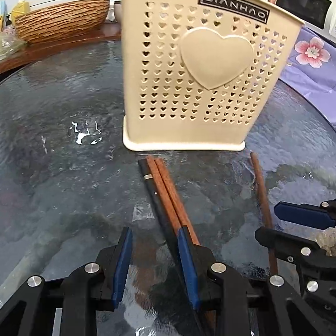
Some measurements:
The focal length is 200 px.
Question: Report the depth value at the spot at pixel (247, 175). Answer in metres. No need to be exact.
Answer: The spot at pixel (247, 175) sits about 0.19 metres away.

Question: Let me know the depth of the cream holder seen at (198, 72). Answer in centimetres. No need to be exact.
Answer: The camera is 13 centimetres from the cream holder seen at (198, 72).

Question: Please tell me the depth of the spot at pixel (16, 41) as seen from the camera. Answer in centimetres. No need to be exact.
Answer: It's 42 centimetres away.

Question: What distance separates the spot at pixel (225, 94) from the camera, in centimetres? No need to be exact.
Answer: The camera is 15 centimetres from the spot at pixel (225, 94).

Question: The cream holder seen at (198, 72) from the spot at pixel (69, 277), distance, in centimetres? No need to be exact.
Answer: I get 15 centimetres.

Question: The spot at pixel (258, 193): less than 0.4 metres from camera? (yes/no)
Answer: yes

